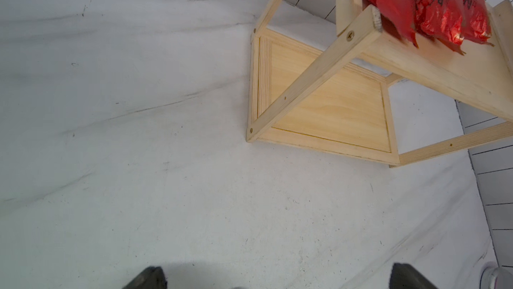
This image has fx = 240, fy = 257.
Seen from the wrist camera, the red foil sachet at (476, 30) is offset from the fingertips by nineteen centimetres to the right.
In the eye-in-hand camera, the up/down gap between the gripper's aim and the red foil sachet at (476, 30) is seven centimetres up.
